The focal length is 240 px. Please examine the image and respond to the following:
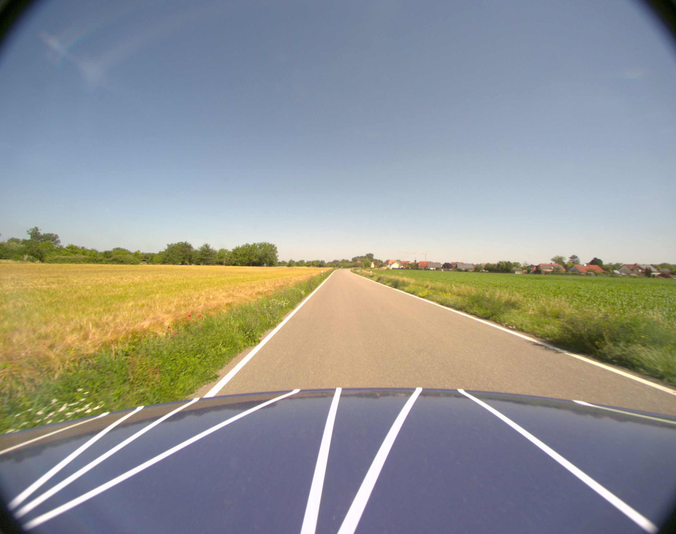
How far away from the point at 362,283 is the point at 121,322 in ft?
61.1

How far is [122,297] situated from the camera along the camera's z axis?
11.2 metres

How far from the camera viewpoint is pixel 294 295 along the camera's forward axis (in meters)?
11.5

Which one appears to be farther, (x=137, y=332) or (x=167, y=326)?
(x=167, y=326)

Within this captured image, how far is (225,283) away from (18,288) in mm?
10986

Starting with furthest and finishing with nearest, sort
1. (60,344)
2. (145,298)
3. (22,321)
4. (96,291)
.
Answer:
1. (96,291)
2. (145,298)
3. (22,321)
4. (60,344)

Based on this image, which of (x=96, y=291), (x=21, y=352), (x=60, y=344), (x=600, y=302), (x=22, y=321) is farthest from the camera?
(x=600, y=302)

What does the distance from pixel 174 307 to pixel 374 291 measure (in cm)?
1146

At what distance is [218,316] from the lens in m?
6.94

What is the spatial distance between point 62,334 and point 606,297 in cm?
3124

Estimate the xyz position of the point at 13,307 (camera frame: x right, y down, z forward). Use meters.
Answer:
(-11.24, 1.30, 8.18)

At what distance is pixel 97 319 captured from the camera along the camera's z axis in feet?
21.7

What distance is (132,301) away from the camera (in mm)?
10024

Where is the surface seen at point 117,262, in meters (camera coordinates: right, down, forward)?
(-68.18, -2.11, 72.83)

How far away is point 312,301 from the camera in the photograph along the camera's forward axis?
11772mm

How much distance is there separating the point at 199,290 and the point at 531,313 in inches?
710

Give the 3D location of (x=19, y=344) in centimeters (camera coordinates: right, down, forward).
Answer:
(-582, 136, 432)

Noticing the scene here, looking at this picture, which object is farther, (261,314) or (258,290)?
(258,290)

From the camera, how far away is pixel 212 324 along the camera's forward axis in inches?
230

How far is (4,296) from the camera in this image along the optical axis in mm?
10151

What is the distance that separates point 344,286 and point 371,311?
1100 centimetres

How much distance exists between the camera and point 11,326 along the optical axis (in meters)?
5.95

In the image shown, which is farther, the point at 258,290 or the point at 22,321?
the point at 258,290
